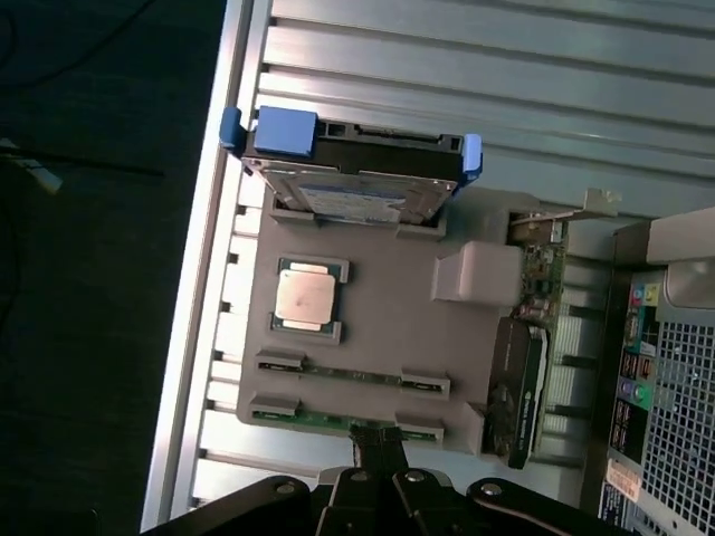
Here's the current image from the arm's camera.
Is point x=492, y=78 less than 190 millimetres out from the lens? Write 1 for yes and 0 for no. 0
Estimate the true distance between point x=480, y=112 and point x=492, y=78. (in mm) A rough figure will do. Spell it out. twenty-nine millimetres
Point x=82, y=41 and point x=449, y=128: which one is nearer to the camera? point x=449, y=128
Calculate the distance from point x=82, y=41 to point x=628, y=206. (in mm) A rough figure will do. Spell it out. one thousand five hundred thirty-one millimetres
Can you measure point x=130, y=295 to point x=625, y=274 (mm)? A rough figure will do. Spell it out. one thousand two hundred twenty-four millimetres
